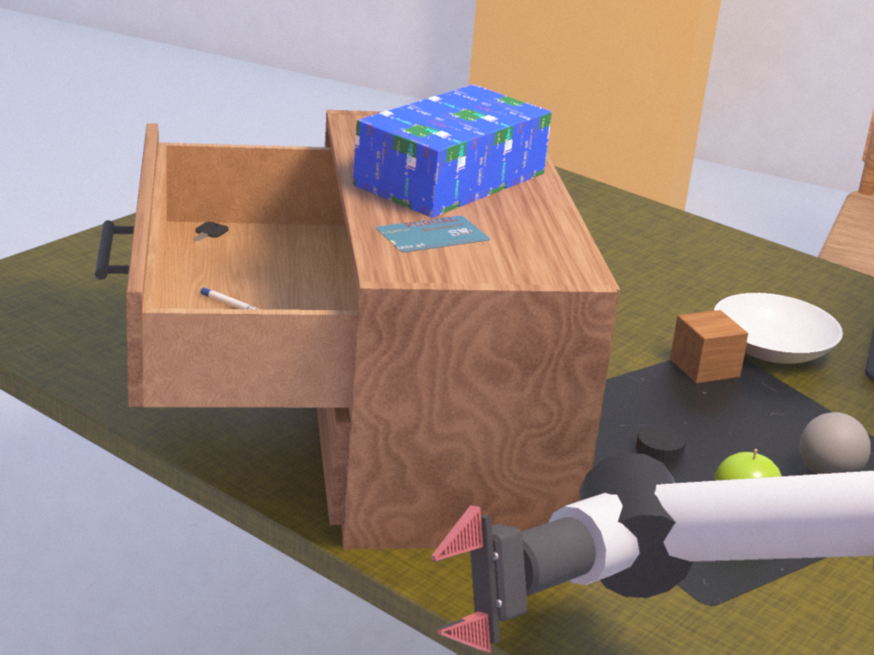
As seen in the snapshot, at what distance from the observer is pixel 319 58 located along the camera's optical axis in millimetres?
4396

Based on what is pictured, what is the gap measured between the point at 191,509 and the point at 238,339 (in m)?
1.27

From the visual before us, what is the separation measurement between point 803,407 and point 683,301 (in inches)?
10.02

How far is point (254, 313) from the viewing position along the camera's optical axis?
1184 mm

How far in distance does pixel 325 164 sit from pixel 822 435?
56.8cm

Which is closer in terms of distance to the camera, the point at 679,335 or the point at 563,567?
the point at 563,567

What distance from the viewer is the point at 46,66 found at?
4302 mm

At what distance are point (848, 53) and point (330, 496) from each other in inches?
113.55

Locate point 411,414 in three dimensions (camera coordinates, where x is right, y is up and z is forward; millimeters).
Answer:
(-21, -72, 1225)

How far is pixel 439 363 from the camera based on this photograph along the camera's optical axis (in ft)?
3.95

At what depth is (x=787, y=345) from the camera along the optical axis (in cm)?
168.4

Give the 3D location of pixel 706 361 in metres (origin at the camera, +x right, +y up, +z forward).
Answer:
(0.291, -0.037, 1.585)

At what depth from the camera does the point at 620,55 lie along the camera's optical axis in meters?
3.42

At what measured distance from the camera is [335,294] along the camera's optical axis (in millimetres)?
1414

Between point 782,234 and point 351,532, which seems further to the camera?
point 782,234

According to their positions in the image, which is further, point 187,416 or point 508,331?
point 187,416

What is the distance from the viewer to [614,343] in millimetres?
1664
